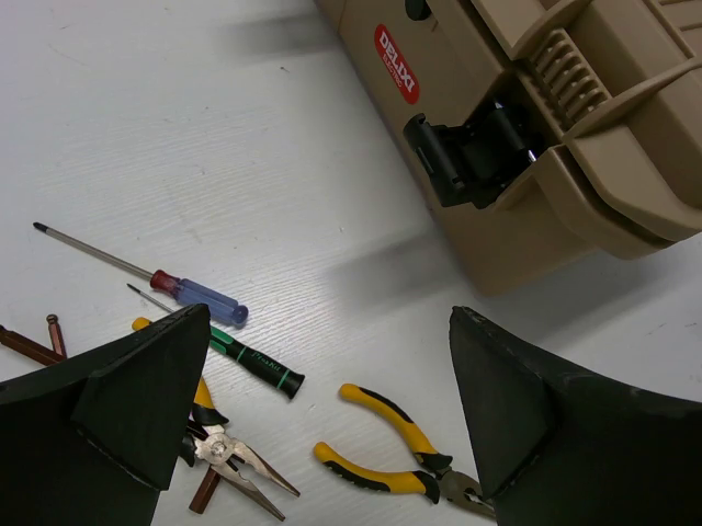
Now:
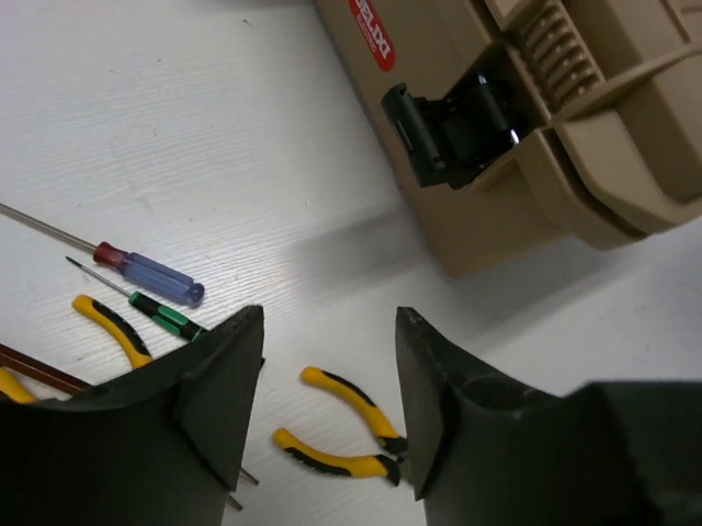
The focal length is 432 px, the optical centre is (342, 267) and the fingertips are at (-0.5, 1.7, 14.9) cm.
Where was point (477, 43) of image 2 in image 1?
[490, 73]
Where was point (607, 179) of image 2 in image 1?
[622, 190]
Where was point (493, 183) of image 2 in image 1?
[515, 202]
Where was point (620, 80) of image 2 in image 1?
[626, 96]
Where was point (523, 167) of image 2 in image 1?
[541, 183]
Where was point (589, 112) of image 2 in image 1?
[599, 128]
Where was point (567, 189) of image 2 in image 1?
[584, 202]
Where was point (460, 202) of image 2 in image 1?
[487, 221]
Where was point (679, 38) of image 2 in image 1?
[681, 54]
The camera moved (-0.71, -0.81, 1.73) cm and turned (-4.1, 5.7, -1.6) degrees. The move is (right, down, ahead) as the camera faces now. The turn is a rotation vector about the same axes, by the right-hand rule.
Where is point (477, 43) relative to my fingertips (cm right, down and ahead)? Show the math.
Match in image 1: (490, 73)
Lens distortion: small
Corrected for the turn = (490, 73) rotated by (4.1, -5.7, 1.6) degrees = (453, 45)
Parallax in x = 453 - 477 = -24 px
Pixels from centre = 453 - 342 = 111 px
Depth = (focal length × move right - pixels from centre × move ahead) / parallax = (432 × (-0.71) - 111 × 1.73) / (-24) = (-306.72 - 192.03) / (-24) = -498.75 / (-24) = 20.8 cm
Right of the camera ≈ 6.6 cm
Down from the camera ≈ -10.9 cm
From the fingertips = (right, down, depth) - fingertips = (6.6, -10.9, 20.8) - (-0.5, 1.7, 14.9) = (7.1, -12.6, 5.9) cm
If I closed now, would that point be between the fingertips? no
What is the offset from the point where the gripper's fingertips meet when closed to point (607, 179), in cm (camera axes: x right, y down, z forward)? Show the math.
Match in image 1: (622, 190)
Lens distortion: small
Corrected for the turn = (622, 190) rotated by (4.1, -5.7, 1.6) degrees = (570, 170)
Parallax in x = 570 - 607 = -37 px
Pixels from centre = 570 - 342 = 228 px
Depth = (focal length × move right - pixels from centre × move ahead) / parallax = (432 × (-0.71) - 228 × 1.73) / (-37) = (-306.72 - 394.44) / (-37) = -701.16 / (-37) = 19.0 cm
Right of the camera = (x - centre x) × depth / focal length = (607 - 342) × 19.0 / 432 = 11.7 cm
Down from the camera = (y - centre y) × depth / focal length = (179 - 267) × 19.0 / 432 = -3.9 cm
From the fingertips = (right, down, depth) - fingertips = (11.7, -3.9, 19.0) - (-0.5, 1.7, 14.9) = (12.2, -5.6, 4.1) cm
If I closed now, would that point be between the fingertips? no
